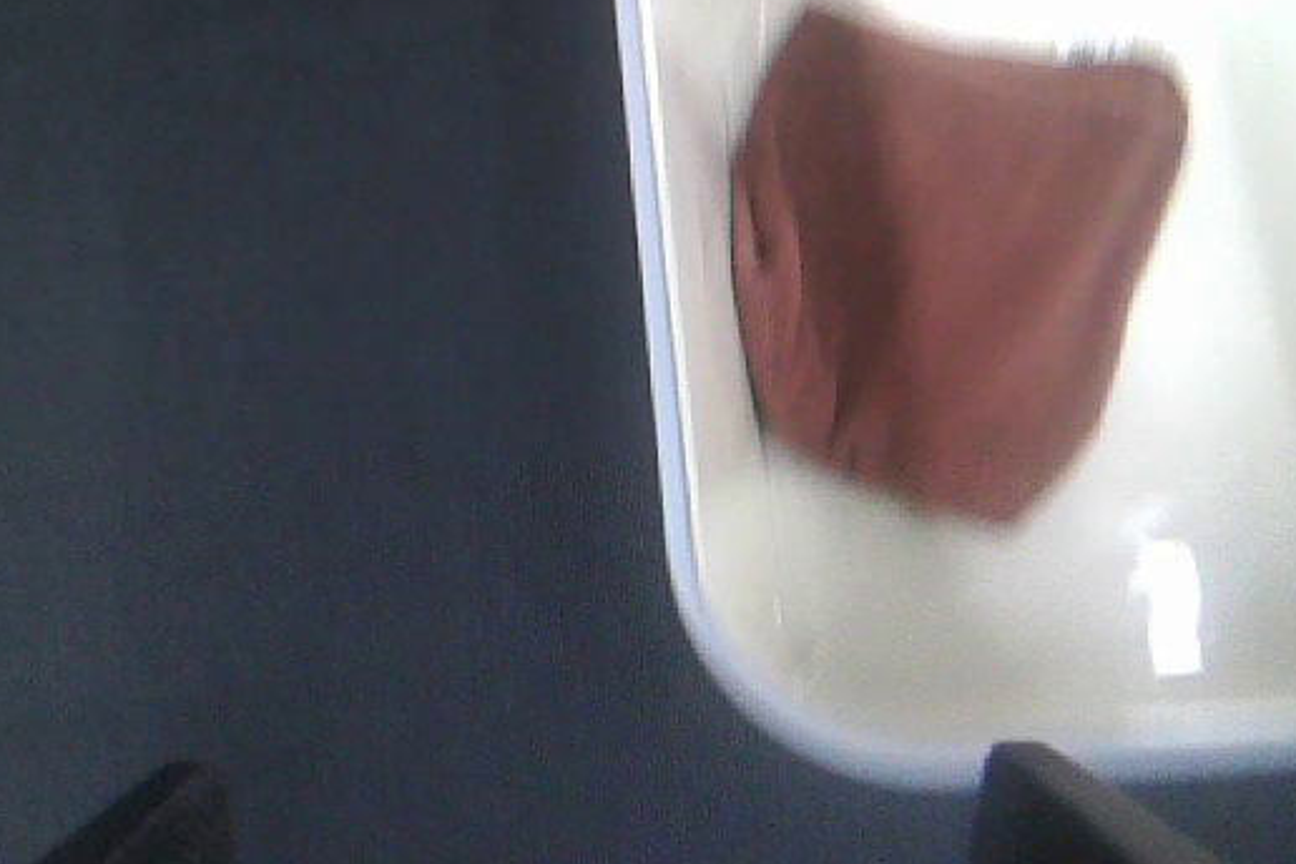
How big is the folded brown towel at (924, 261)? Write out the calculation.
Physical size ≈ 16.9 cm
Opposite edges: (857, 481), (990, 51)
Apparent size = √((990 − 857)² + (481 − 51)²) = 450 px
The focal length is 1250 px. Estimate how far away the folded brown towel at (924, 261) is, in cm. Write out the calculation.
Depth = focal length × physical size / apparent size = 1250 × 16.9 / 450 = 46.9 cm
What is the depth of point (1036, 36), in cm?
46.7
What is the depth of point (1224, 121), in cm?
44.9
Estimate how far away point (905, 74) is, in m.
0.47
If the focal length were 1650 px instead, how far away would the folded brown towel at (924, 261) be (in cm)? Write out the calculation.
Depth = focal length × physical size / apparent size = 1650 × 16.9 / 450 = 62.0 cm
